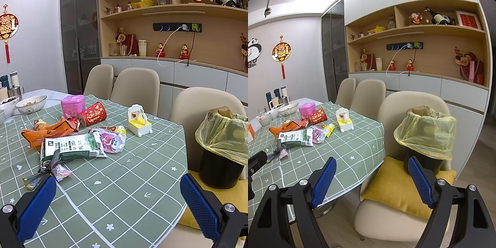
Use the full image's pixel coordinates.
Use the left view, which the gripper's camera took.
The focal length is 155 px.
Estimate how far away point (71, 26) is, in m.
1.613
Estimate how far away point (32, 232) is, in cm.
6.5
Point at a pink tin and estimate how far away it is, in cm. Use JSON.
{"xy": [72, 104], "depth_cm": 52.2}
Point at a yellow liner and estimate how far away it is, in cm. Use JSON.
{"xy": [226, 144], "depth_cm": 40.7}
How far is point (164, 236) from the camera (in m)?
0.201
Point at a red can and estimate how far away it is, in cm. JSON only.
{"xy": [93, 114], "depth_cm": 52.4}
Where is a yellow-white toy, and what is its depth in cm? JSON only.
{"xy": [139, 121], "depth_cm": 49.2}
